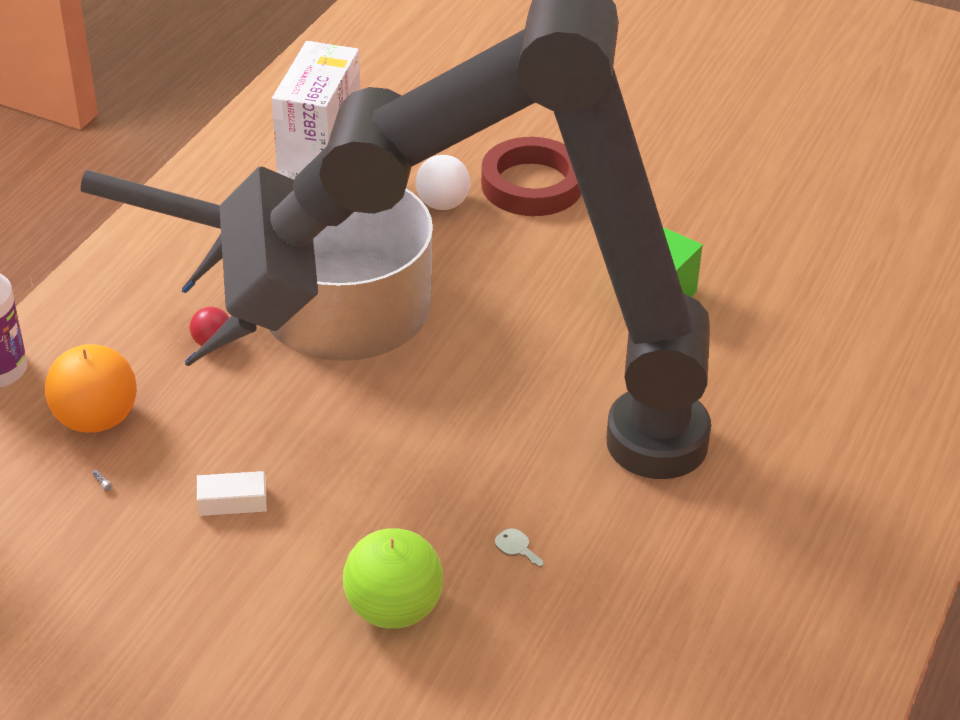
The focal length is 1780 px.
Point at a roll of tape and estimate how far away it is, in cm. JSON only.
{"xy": [529, 196], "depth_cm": 183.5}
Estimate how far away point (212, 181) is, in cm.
188.5
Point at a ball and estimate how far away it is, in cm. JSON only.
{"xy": [442, 182], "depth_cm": 181.5}
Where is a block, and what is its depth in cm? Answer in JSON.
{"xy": [231, 493], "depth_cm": 152.3}
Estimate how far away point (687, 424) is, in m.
1.567
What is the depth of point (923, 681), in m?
2.162
